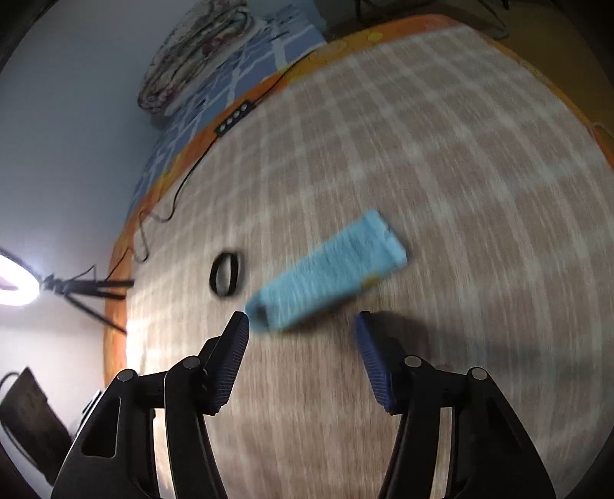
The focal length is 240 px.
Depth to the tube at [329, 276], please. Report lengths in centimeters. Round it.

13

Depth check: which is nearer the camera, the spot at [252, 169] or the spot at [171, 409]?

spot at [171, 409]

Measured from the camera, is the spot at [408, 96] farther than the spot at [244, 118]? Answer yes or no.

no

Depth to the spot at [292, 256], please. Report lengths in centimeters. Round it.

16

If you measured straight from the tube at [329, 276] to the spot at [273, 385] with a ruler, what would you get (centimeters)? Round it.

8

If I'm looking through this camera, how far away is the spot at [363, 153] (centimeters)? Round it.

15

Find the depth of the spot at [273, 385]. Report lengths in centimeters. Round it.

14

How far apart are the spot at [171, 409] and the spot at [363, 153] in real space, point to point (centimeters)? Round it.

18

